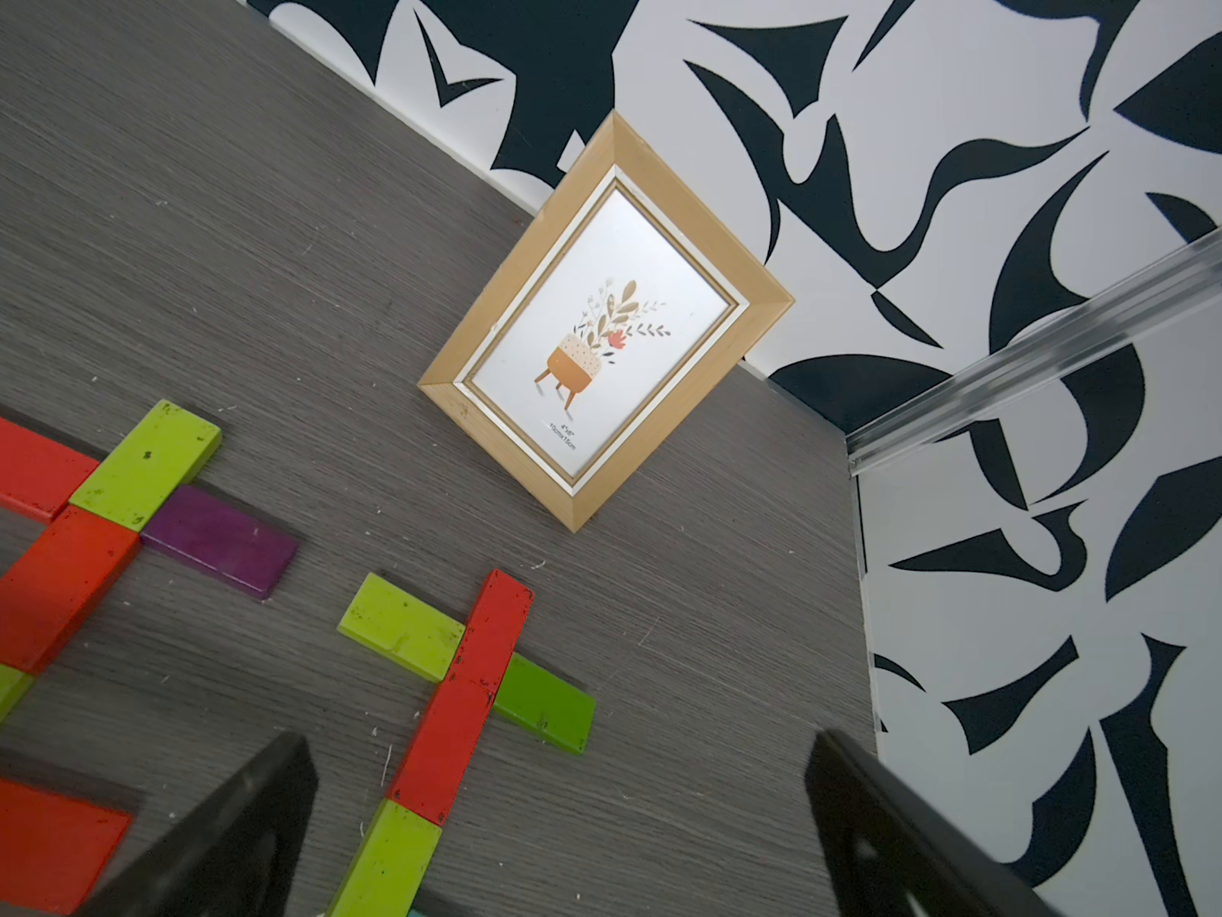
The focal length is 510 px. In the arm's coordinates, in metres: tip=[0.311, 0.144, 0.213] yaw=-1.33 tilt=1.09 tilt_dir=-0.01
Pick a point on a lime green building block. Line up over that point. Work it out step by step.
Lime green building block: at (401, 838)
Going straight down, the gripper lands at: (395, 787)
Error right in the picture ≈ 0.007 m
Error up in the picture ≈ -0.018 m
Picture right, in the arm's axes = (cos(yaw), sin(yaw)) = (cos(-1.33), sin(-1.33)) = (0.238, -0.971)
Picture up, in the arm's axes = (-sin(yaw), cos(yaw)) = (0.971, 0.238)
Move = error right * picture right + error up * picture up = 0.007 * (0.238, -0.971) + (-0.018) * (0.971, 0.238) = (-0.016, -0.011) m
Target = tip + move = (0.311, 0.144) + (-0.016, -0.011) = (0.295, 0.133) m
Length of the move = sqrt((-0.016)^2 + (-0.011)^2) = 0.019 m
Lined up to begin with (within 0.02 m)? 0.019 < 0.02, so yes
